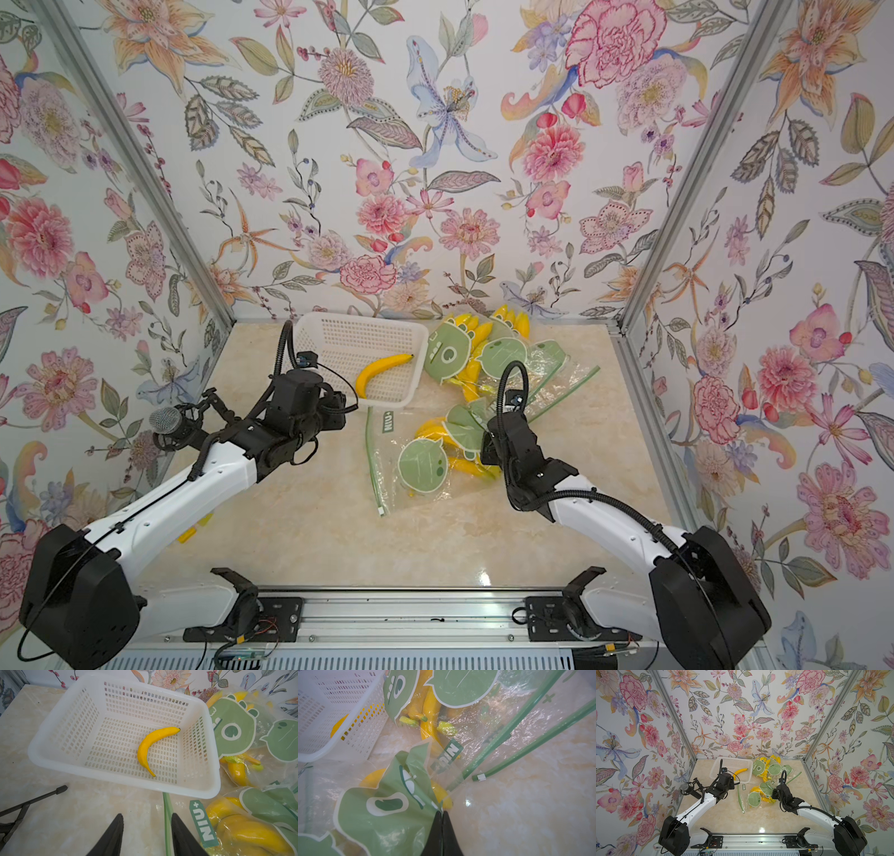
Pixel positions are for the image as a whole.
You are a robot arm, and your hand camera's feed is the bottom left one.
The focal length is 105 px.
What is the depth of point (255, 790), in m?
0.232
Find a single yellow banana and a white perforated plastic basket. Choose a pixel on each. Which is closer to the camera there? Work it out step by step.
Single yellow banana: pixel (144, 748), depth: about 28.9 cm
White perforated plastic basket: pixel (112, 777), depth: about 17.6 cm
Compare the depths: 17.6 < 28.9
Closer to the camera: white perforated plastic basket
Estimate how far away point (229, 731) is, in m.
0.266
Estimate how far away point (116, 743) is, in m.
0.319
